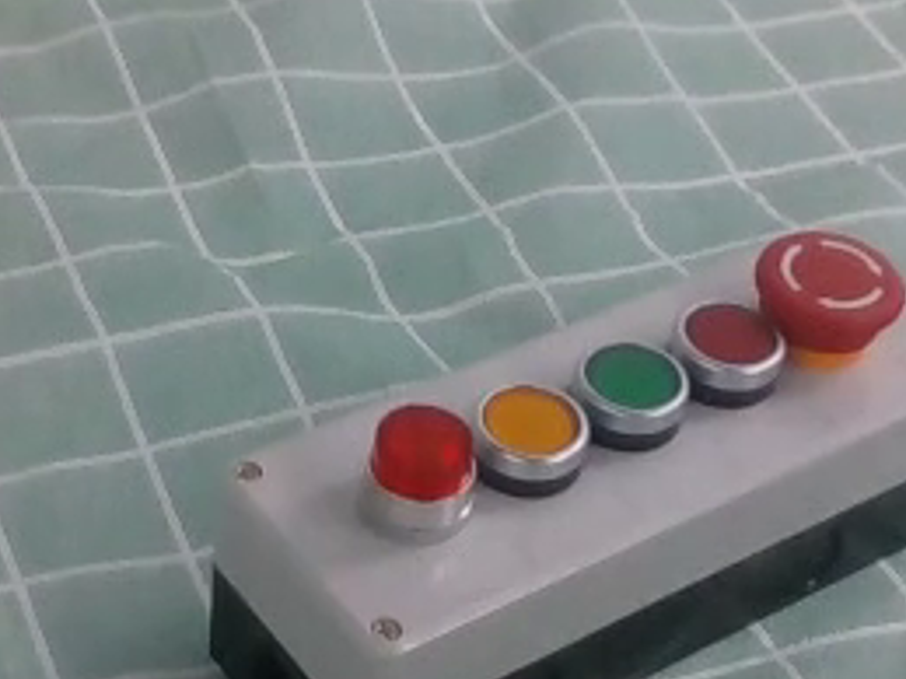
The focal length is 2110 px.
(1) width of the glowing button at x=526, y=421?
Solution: From the image, the width of the glowing button at x=526, y=421 is estimated at 1.0in.
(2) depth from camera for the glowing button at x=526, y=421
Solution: The glowing button at x=526, y=421 is at a depth of 20.2in.
